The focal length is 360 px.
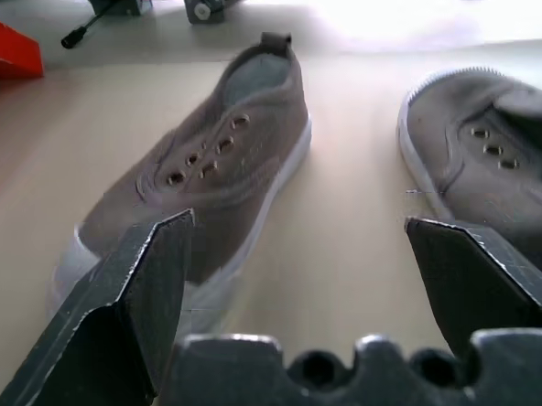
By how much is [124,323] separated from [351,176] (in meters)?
0.151

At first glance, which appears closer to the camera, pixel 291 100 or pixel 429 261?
pixel 429 261

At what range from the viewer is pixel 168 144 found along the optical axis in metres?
0.183

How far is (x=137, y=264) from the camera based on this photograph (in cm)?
6.7

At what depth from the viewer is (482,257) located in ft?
0.231

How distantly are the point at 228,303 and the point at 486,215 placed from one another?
100mm

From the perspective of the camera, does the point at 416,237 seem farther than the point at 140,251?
Yes

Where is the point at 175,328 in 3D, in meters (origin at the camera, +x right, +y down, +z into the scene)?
(-0.023, 0.030, 0.085)

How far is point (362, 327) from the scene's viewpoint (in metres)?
0.125

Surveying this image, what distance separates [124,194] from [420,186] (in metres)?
0.139

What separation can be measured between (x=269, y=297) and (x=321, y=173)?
79 mm

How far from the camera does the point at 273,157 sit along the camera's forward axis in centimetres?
17.6

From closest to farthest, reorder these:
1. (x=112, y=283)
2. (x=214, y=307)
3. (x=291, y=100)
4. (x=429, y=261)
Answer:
1. (x=112, y=283)
2. (x=429, y=261)
3. (x=214, y=307)
4. (x=291, y=100)

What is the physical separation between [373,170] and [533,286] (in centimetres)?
13.6

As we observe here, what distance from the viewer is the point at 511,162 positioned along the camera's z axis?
0.156 m

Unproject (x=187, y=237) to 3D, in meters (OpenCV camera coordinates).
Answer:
(-0.022, 0.009, 0.097)

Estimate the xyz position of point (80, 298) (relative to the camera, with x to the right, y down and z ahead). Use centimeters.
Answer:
(-3.3, 1.6, 6.1)

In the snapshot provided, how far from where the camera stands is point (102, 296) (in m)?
0.060

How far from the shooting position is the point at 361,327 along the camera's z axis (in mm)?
125

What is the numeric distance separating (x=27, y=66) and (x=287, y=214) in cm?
27.5

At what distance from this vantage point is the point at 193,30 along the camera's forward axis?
1.202 ft

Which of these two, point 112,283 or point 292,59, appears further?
point 292,59

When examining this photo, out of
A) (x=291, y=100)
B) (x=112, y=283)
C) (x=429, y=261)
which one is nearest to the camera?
(x=112, y=283)
